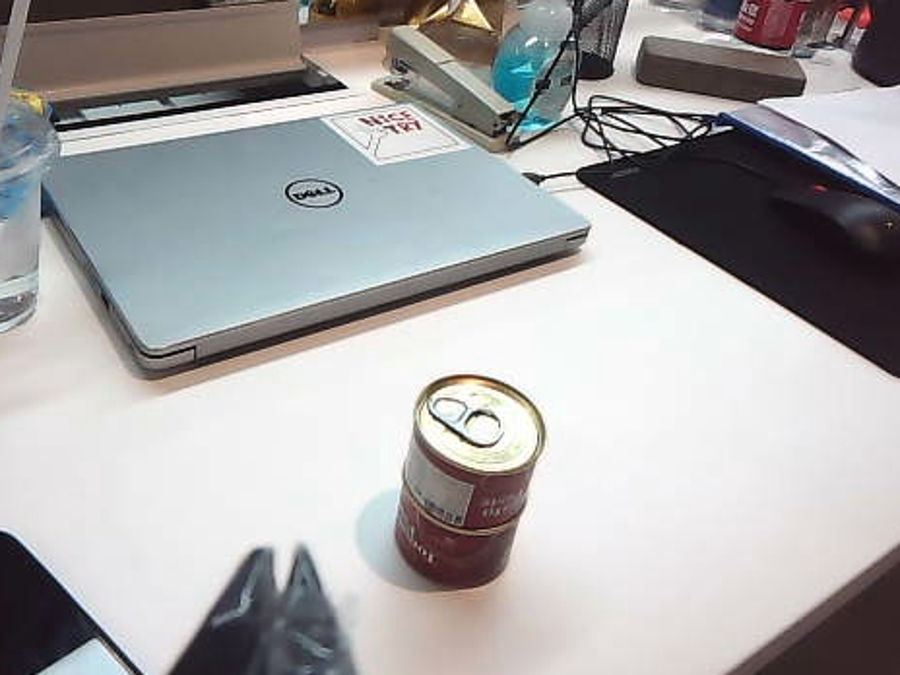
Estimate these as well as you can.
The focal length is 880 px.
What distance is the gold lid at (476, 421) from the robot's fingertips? The fingertips are 27.6 centimetres from the gold lid at (476, 421).
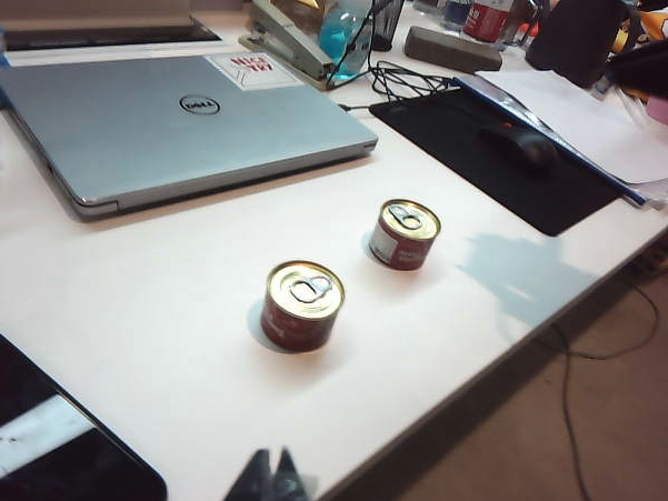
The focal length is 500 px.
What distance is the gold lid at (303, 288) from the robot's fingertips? The fingertips are 24.8 centimetres from the gold lid at (303, 288).
